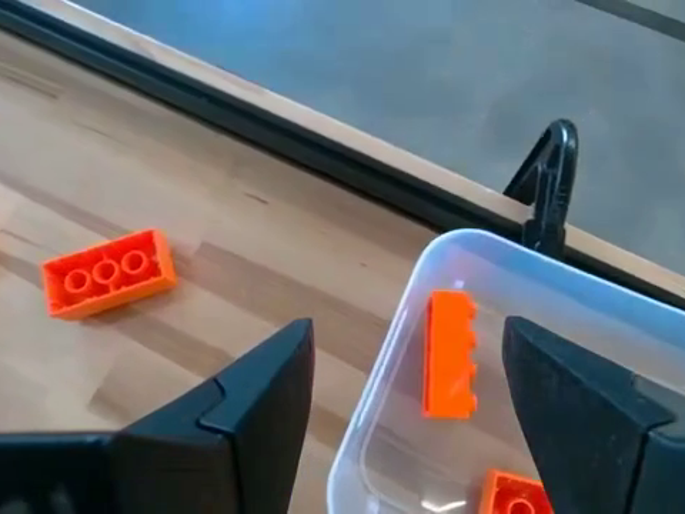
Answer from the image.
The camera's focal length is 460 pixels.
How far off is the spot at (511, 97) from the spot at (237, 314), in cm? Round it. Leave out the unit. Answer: 122
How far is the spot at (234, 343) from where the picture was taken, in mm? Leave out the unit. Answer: 273
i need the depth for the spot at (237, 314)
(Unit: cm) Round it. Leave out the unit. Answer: 28
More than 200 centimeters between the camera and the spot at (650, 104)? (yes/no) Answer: no
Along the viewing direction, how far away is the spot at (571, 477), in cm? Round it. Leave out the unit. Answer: 7
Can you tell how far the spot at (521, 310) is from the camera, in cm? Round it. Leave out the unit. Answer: 27
